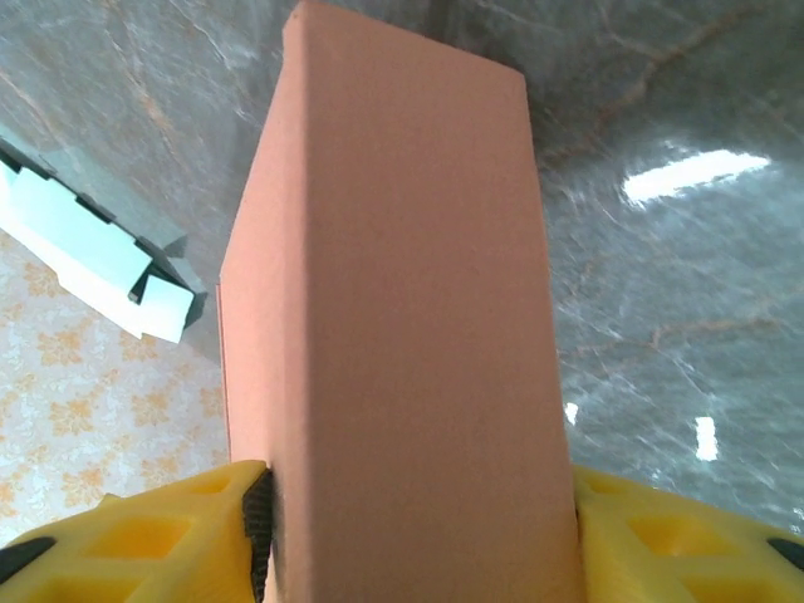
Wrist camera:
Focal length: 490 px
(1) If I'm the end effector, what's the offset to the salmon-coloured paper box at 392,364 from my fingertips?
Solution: That's 0.2cm left, 3.6cm up and 1.4cm back.
